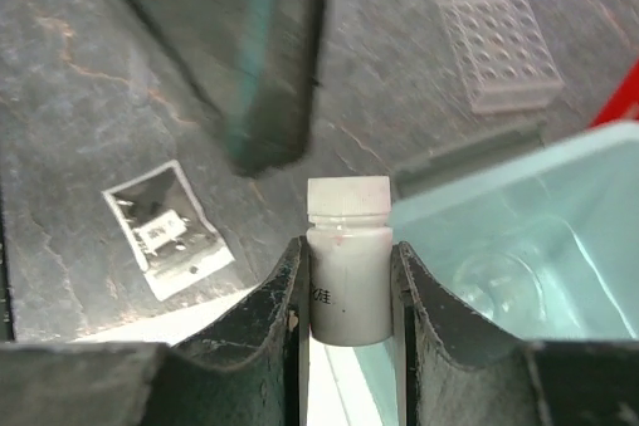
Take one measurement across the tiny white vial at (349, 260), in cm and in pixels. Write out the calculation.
Physical size ≈ 4.5 cm
Edges: (347, 177), (353, 345)
Size in pixels = √((353 - 347)² + (345 - 177)²) = 168 px
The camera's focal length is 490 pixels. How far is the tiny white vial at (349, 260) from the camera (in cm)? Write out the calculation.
Distance from the camera = focal length · physical size / size in pixels = 490 · 4.5 / 168 = 13.1 cm
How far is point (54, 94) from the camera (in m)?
0.401
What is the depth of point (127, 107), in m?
0.405
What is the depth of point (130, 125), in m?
0.399
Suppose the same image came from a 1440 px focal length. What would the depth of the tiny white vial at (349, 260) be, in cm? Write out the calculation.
Distance from the camera = focal length · physical size / size in pixels = 1440 · 4.5 / 168 = 38.6 cm
